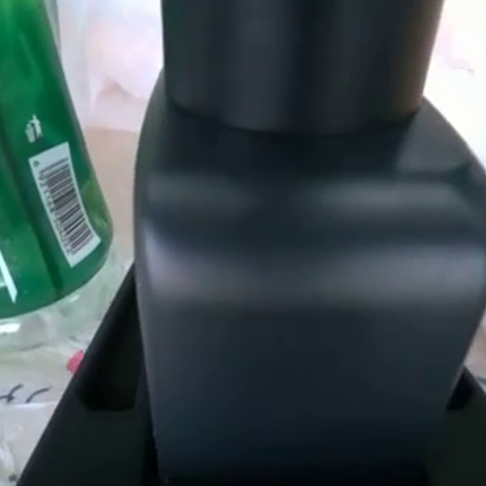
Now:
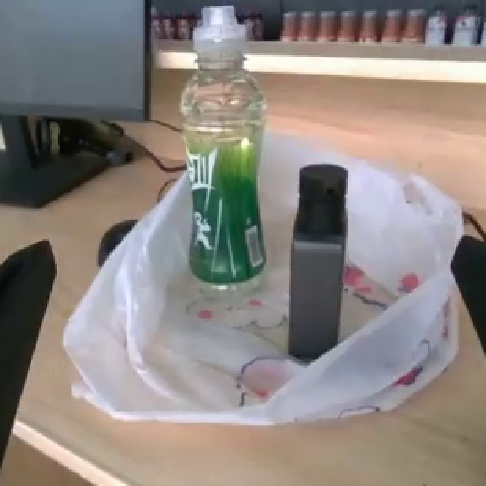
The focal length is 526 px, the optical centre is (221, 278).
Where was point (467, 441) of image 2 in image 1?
out of view
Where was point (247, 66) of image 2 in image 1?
out of view
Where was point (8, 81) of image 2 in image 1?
out of view
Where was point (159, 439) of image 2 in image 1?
out of view
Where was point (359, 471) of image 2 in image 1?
out of view
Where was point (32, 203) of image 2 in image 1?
out of view
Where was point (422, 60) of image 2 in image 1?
out of view
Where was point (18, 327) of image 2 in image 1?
on the gripper
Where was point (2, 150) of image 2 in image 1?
out of view
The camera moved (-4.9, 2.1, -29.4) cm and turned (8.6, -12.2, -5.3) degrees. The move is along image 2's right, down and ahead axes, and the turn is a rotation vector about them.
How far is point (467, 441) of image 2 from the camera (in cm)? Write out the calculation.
In image 1: out of view, so can't triangulate
Estimated depth ≈ 32.1 cm
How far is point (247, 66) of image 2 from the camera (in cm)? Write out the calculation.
In image 1: out of view, so can't triangulate
Estimated depth ≈ 58.2 cm
